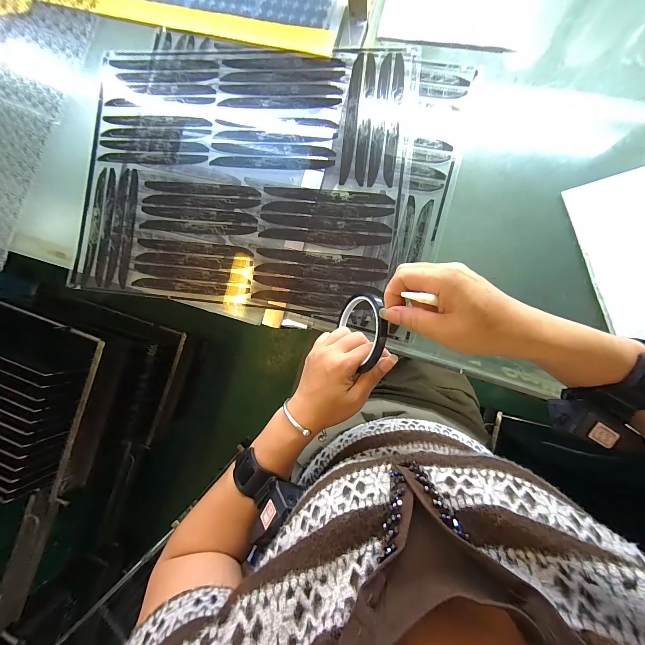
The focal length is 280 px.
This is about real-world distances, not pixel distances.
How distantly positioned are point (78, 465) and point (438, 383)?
892 millimetres

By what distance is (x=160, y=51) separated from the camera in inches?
18.51

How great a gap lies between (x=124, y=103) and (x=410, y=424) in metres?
0.70

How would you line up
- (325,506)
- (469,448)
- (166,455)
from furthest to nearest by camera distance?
(166,455)
(469,448)
(325,506)

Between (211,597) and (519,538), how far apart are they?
232 millimetres

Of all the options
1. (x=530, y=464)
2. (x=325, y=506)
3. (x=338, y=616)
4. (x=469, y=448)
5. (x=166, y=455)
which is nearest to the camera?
(x=338, y=616)

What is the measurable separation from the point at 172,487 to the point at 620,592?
1.36 meters

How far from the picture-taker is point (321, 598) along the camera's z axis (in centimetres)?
17.5

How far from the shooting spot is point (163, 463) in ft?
3.60

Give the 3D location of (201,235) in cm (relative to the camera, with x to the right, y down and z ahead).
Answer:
(-19.3, -13.9, 45.1)

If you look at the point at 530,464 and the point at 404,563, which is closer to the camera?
the point at 404,563

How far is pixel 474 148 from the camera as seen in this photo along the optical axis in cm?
39.9

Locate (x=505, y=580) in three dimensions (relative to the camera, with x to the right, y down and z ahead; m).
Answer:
(0.108, 0.152, 0.166)

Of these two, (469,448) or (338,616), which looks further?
(469,448)

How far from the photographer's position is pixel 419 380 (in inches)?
20.21

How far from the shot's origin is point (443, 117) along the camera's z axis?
1.339ft

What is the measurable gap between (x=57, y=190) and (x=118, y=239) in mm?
170

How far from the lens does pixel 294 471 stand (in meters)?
0.42

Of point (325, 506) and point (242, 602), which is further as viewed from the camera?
point (325, 506)

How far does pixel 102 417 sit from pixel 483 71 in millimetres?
1070

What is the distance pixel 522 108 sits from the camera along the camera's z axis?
0.40m

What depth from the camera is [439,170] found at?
1.334 feet

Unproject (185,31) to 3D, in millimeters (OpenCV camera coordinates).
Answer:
(-225, -479, 464)
